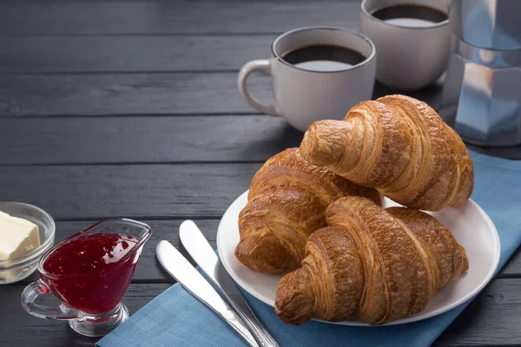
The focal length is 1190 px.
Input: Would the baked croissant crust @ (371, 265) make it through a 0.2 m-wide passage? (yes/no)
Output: yes
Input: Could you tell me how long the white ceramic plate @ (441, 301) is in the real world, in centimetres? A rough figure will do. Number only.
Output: 21
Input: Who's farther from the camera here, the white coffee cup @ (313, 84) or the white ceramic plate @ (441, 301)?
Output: white coffee cup
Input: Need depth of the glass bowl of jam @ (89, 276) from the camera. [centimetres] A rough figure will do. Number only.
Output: 87
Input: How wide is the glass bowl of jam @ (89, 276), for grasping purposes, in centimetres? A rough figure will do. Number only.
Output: 10
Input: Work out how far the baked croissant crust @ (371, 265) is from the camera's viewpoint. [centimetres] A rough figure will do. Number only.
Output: 84
